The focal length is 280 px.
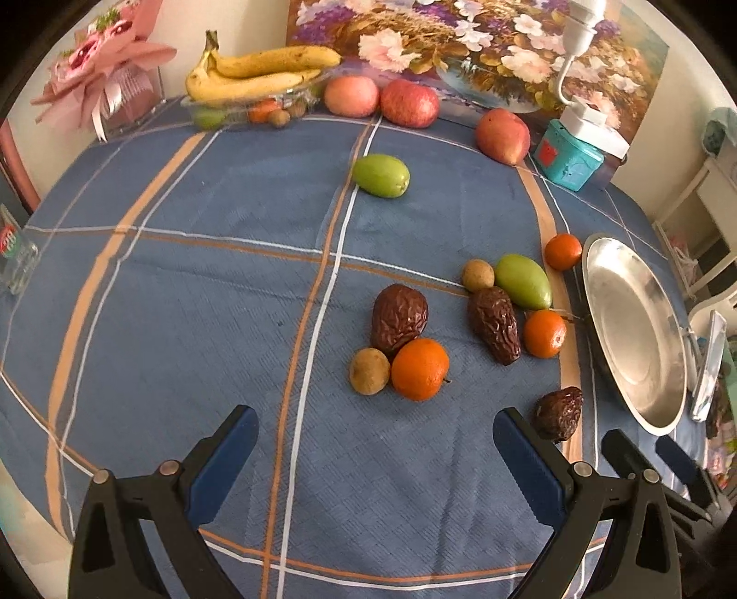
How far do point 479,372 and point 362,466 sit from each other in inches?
3.82

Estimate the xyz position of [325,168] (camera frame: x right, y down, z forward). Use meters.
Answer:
(-0.045, -0.148, 0.240)

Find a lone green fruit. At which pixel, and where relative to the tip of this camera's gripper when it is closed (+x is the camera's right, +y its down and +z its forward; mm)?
[381,175], offset (7, -157, 81)

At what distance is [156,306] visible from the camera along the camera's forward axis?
0.537 feet

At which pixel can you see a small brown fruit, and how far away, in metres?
(370,371), 0.152 metres

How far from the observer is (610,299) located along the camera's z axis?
231 millimetres

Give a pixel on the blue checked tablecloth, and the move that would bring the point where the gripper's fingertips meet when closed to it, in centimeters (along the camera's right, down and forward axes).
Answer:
(184, 286), offset (-13.8, -6.2, 4.3)

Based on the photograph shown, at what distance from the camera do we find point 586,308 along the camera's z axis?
0.692 ft

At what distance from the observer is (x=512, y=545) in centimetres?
12.8

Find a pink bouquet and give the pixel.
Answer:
[99,79]

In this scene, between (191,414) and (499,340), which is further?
(499,340)

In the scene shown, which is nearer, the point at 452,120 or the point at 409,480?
the point at 409,480

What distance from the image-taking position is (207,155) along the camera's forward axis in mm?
238

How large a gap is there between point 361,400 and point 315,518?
0.249 ft

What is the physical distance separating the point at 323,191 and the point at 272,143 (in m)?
0.11

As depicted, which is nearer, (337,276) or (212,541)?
(212,541)

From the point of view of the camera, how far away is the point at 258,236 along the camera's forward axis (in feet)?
0.65

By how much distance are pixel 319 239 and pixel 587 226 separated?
0.33 m

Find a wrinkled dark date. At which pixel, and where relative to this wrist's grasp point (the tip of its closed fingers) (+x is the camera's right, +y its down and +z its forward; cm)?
(399, 317), offset (1.5, -3.8, 3.0)

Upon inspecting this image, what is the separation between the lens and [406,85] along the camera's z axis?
0.26 meters

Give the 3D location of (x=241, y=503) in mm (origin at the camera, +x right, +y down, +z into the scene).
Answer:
(-75, 102, 125)

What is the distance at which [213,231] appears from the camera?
0.20 m
